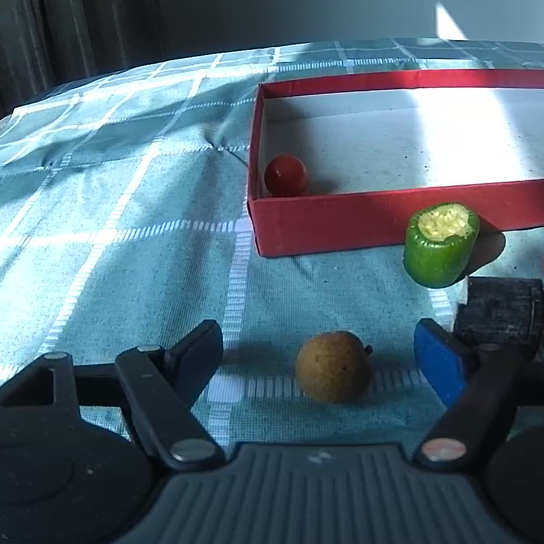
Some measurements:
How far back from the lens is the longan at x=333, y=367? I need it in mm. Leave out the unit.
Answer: 135
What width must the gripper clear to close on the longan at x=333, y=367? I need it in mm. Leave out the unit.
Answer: 26
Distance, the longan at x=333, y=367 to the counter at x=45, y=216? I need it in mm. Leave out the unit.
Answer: 242
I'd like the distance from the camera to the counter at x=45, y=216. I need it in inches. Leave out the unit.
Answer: 10.3
